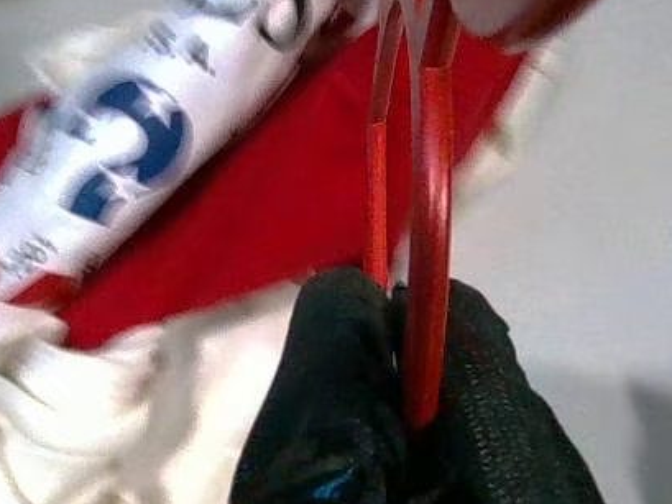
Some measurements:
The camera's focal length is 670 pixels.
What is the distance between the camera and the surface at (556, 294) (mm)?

approx. 373 mm

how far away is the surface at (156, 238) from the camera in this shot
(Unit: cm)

approx. 22.2 cm

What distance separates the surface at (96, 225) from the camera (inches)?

approx. 7.9 in

